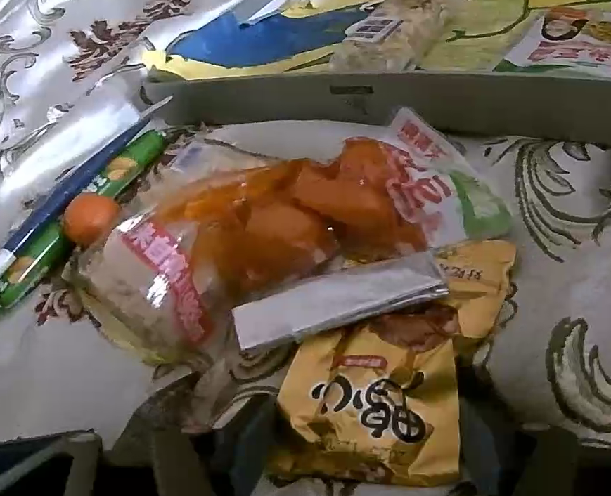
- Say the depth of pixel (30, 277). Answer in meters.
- about 0.252 meters
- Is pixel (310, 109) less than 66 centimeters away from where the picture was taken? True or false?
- true
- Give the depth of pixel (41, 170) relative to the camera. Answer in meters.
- about 0.319 meters
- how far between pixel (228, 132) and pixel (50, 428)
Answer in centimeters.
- about 17.5 centimeters
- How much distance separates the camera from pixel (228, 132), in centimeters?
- about 27.9 centimeters
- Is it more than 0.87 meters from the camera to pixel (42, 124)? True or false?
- false
